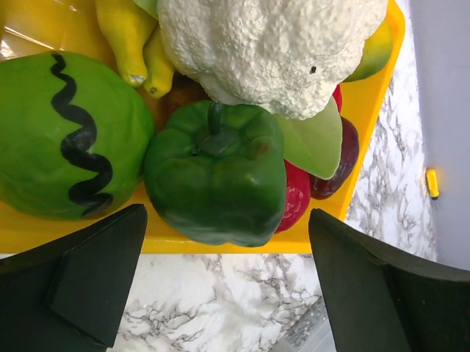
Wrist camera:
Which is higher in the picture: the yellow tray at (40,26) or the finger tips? the yellow tray at (40,26)
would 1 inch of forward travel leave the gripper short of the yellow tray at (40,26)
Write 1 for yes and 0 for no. 1
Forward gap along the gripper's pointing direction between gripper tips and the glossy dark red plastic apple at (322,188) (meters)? 0.080 meters
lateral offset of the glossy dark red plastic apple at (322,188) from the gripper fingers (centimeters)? 8.4 centimeters to the right
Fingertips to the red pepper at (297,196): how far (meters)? 0.085 meters
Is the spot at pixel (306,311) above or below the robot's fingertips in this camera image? below
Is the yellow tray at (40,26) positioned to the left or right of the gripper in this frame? left
